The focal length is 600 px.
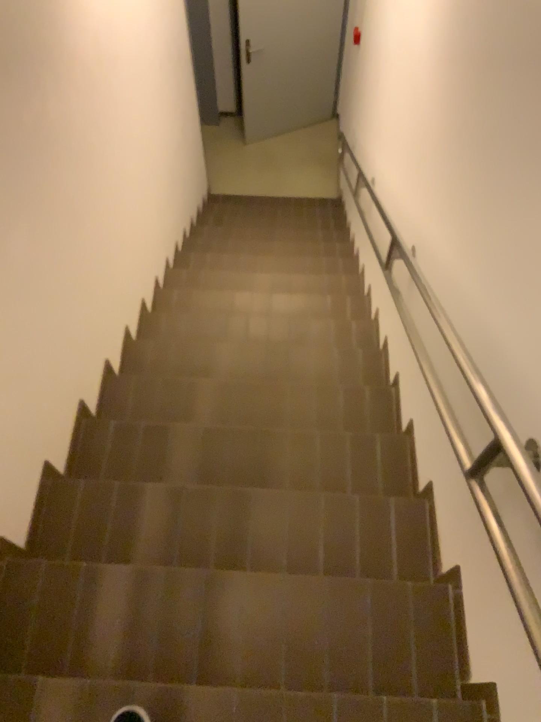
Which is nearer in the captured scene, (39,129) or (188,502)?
(39,129)

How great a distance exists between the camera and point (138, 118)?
2910 millimetres

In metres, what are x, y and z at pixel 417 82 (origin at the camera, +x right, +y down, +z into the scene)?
(0.54, -1.00, 2.23)

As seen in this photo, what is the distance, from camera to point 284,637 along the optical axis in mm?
1496

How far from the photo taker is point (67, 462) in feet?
6.64

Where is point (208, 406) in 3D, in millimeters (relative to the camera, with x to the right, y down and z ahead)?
(-243, 209, 2420)

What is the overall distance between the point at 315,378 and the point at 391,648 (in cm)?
129

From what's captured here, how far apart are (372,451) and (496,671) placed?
99 centimetres

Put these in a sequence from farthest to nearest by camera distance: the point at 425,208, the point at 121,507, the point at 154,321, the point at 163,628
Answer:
the point at 154,321
the point at 425,208
the point at 121,507
the point at 163,628

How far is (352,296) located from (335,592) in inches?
84.0

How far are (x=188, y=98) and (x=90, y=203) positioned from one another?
265cm

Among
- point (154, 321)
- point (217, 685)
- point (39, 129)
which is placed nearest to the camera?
point (217, 685)

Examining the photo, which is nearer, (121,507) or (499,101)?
(499,101)

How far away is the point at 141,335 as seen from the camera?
2.92 metres

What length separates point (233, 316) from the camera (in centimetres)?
317

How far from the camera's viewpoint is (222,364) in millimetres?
2713

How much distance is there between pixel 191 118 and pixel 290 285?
1.86 metres

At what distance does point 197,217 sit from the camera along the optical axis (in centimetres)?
477

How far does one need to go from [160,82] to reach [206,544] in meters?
2.69

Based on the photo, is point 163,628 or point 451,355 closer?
point 163,628

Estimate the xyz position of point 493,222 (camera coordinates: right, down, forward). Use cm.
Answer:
(51, -30, 137)

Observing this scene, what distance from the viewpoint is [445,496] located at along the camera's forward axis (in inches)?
64.8

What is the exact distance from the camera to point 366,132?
3.63m
